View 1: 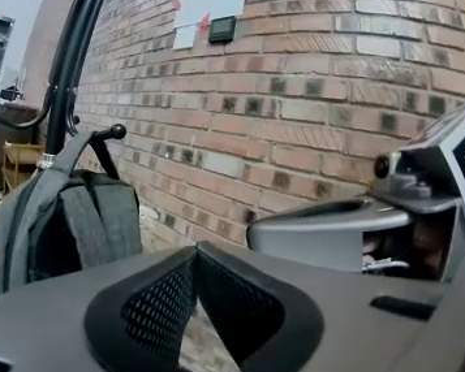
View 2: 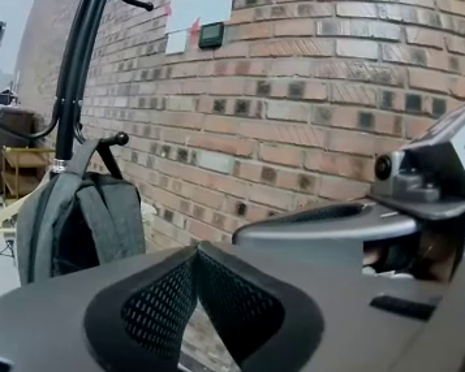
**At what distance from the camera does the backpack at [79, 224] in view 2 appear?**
205 mm or so.

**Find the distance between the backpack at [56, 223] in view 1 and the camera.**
It's roughly 156 mm from the lens.

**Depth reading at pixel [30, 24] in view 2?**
Close to 1537 mm.

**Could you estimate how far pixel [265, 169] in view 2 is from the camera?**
It's about 546 mm away.

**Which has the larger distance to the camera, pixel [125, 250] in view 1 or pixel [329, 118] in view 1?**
Pixel [329, 118] in view 1 is further.

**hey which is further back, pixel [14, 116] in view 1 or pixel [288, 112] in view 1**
Pixel [14, 116] in view 1 is the more distant one.

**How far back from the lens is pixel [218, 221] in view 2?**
It's 625 mm away.

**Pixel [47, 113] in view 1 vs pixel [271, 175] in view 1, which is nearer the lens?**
Pixel [47, 113] in view 1 is in front.

